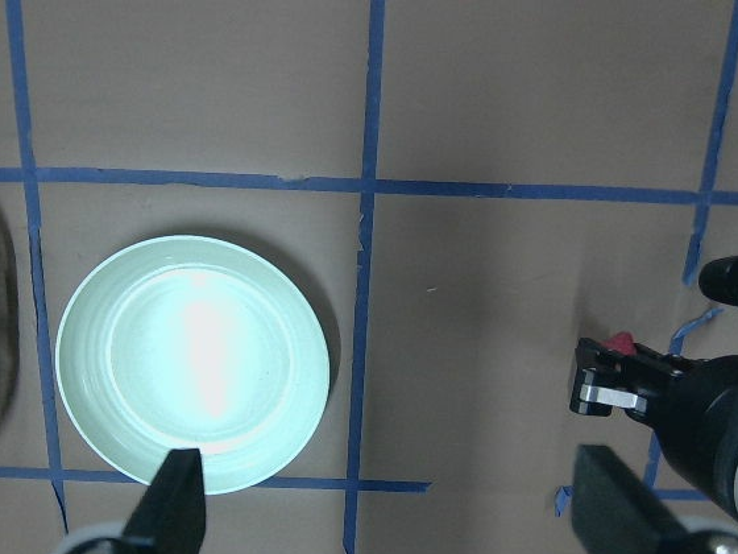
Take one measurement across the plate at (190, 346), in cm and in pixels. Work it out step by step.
Actual span ≈ 19.7 cm
Edges: (57, 339), (328, 386)
Span in the image = √((328 - 57)² + (386 - 339)²) = 275 px
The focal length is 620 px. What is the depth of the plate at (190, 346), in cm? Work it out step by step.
Distance from the camera = focal length × actual span / span in the image = 620 × 19.7 / 275 = 44.4 cm
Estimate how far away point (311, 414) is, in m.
0.46
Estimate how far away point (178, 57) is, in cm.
41.1
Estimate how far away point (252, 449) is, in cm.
47.6
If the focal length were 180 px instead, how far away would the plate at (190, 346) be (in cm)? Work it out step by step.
Distance from the camera = focal length × actual span / span in the image = 180 × 19.7 / 275 = 12.9 cm
